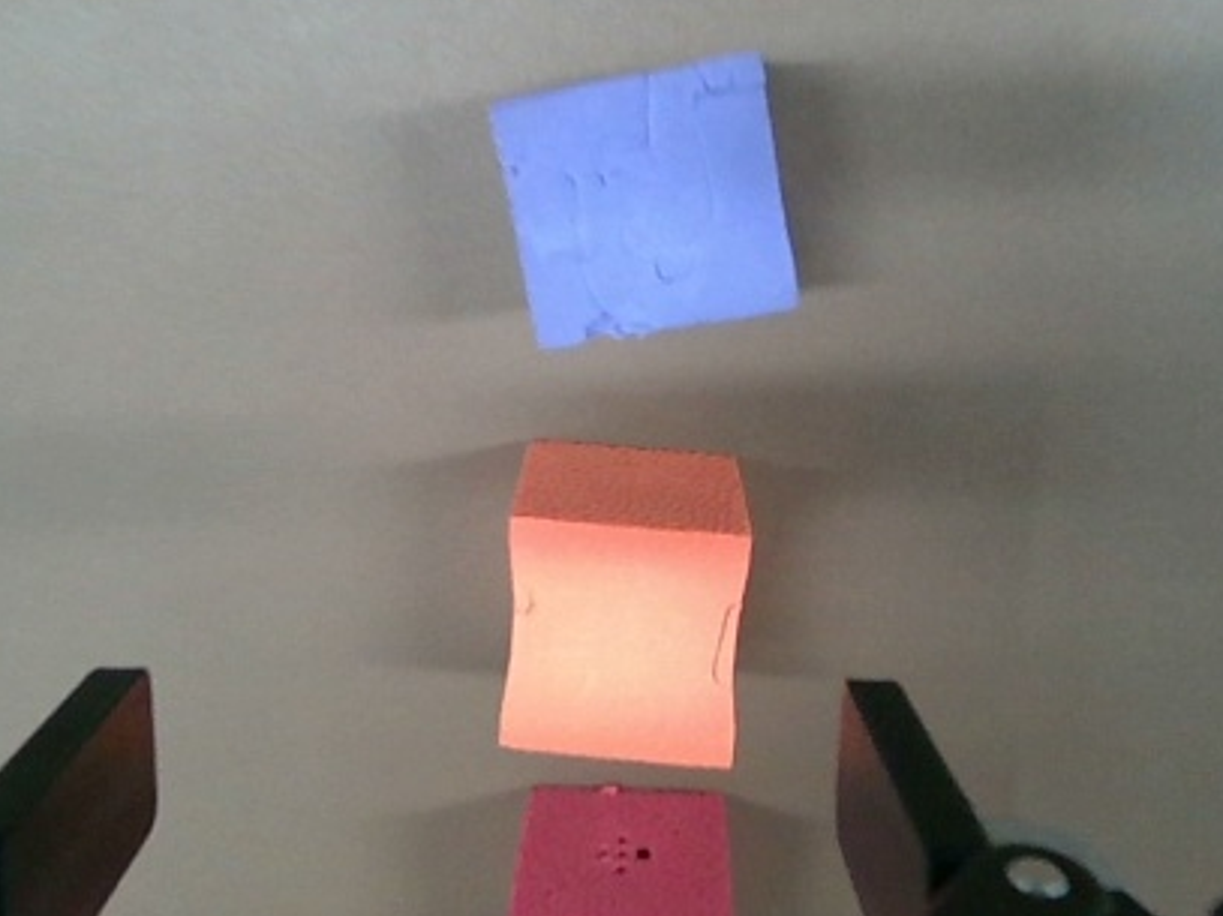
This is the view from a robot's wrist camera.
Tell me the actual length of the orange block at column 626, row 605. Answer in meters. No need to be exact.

0.08

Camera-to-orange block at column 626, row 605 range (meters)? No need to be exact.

0.29

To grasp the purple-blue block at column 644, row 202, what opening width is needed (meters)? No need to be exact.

0.06

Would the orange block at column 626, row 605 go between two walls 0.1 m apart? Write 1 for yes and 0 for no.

1

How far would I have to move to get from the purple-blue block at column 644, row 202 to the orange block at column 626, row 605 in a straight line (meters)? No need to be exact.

0.10

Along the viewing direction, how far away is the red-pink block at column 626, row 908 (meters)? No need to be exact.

0.31

